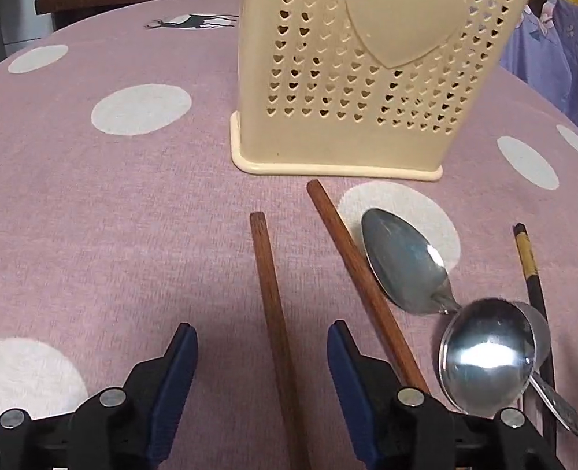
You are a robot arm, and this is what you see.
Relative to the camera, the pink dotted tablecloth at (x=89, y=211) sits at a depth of 16 cm.
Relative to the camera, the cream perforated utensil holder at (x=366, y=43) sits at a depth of 14 cm.
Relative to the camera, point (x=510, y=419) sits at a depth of 7 cm.
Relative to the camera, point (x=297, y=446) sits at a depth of 11 cm.
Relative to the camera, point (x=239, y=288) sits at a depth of 14 cm.
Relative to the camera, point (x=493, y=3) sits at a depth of 12 cm.
